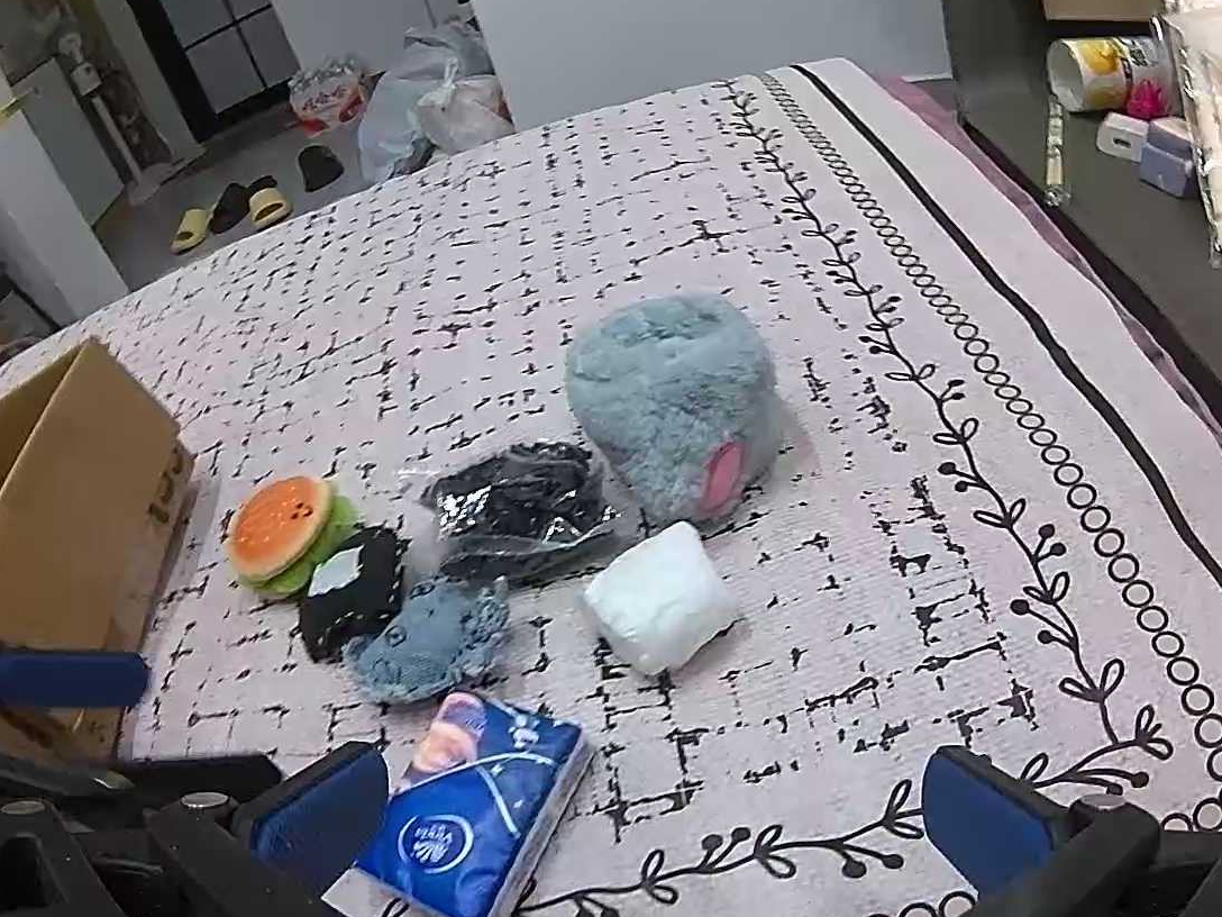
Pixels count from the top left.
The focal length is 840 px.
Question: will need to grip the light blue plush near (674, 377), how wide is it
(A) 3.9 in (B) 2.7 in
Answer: B

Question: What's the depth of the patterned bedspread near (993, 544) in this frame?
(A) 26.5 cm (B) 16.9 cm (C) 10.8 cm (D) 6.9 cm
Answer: A

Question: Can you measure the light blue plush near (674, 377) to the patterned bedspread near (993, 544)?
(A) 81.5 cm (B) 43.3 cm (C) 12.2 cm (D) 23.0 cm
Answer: C

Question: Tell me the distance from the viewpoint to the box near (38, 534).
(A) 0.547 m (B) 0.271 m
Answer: B

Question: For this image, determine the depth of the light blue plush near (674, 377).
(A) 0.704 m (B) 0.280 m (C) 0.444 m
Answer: B

